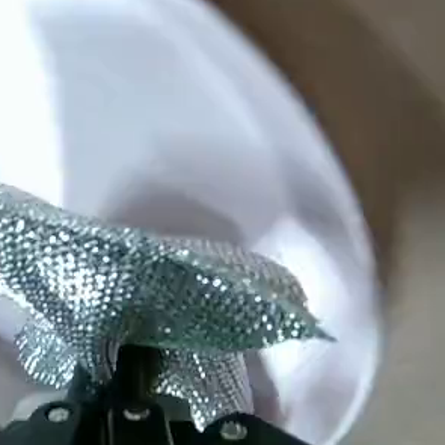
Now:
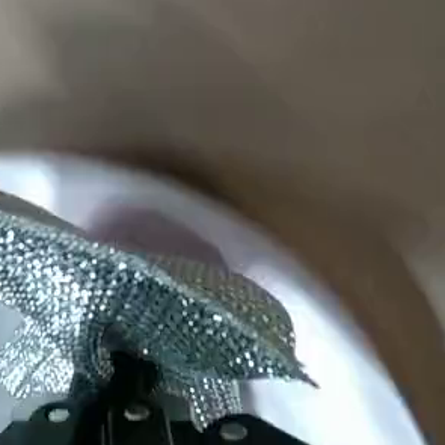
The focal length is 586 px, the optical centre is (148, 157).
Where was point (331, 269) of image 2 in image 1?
[266, 21]
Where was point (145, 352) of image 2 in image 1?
moved
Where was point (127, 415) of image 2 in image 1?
on the gripper
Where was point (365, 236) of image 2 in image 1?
out of view
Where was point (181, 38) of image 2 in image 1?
out of view
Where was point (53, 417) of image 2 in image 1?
on the gripper
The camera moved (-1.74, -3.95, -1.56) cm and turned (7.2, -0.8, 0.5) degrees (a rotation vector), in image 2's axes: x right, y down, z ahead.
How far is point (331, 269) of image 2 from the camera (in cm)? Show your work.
Same point in image 1: (266, 21)
Lens distortion: small
With the camera's turn undone = (266, 21) rotated by (-7.2, 0.8, -0.5) degrees = (271, 95)
Disparity in y = 95 - 269 = -174 px
Pixels from centre = 95 - 157 = -62 px
Depth = (focal length * move down - pixels from centre * move ahead) / disparity = (586 * (-3.95) - (-62) * (-1.56)) / (-174) = (-2314.7 - 96.72) / (-174) = -2411.42 / (-174) = 13.9 cm
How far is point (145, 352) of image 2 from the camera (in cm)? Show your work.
Same point in image 1: it moved, so can't triangulate
Depth ≈ 13.0 cm
